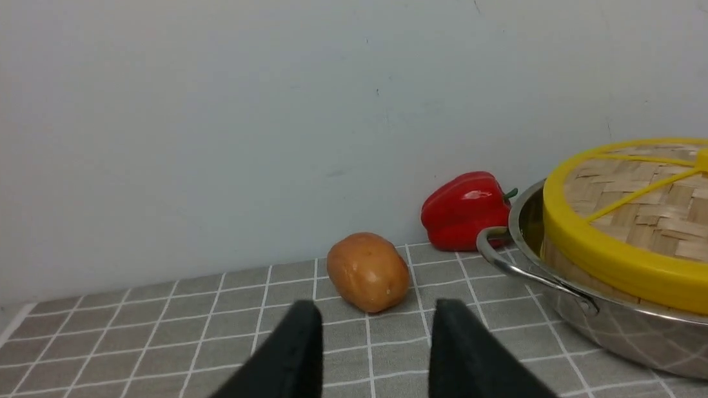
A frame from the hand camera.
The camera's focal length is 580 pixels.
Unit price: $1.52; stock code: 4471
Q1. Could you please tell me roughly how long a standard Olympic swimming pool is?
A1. An Olympic swimming pool is 50 metres long.

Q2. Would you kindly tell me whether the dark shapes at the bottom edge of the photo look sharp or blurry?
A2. The dark shapes at the bottom edge look blurry.

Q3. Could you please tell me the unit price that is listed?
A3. $1.52

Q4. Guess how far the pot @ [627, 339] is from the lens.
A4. around 375 mm

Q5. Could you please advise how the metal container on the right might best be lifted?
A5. By its handle, keeping it level

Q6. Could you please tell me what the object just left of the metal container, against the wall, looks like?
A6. A red bell pepper

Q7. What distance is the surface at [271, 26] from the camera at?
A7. around 529 mm

